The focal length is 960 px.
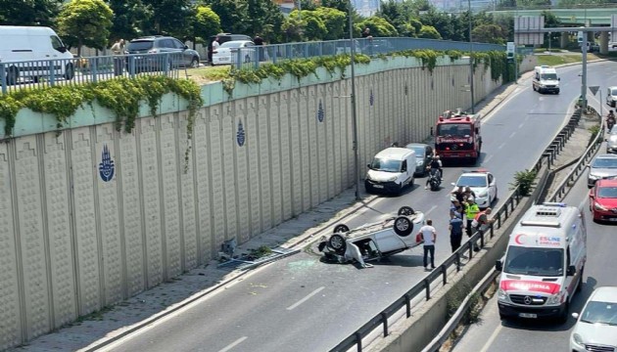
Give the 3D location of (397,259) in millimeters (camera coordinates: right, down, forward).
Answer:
(2904, 2743, 31391)

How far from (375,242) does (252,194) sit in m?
6.66

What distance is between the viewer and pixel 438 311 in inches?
914

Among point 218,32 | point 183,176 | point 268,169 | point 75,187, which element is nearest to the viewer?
point 75,187

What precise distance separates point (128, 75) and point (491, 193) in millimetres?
18386

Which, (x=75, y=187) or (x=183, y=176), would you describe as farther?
(x=183, y=176)

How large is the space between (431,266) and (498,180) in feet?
61.1

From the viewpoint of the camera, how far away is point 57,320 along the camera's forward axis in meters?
23.7

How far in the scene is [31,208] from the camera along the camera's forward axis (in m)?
22.9

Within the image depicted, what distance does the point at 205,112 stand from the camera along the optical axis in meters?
31.9

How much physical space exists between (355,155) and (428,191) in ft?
13.6

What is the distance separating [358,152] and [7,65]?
2824 cm

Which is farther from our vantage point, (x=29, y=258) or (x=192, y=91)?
(x=192, y=91)

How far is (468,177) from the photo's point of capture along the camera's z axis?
134 feet

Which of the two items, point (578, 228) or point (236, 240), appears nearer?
point (578, 228)

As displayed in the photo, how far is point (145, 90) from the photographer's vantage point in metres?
28.0

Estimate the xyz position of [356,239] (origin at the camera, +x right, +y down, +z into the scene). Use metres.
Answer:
(1.56, 2.04, 30.88)

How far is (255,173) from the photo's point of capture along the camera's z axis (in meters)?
35.8

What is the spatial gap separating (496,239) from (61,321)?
1431 cm

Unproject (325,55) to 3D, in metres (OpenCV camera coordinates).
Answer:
(0.80, -5.68, 45.00)

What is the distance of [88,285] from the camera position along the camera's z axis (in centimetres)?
2495

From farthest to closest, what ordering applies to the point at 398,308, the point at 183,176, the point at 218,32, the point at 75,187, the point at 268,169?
the point at 218,32, the point at 268,169, the point at 183,176, the point at 75,187, the point at 398,308

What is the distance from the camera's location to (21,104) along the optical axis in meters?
22.5
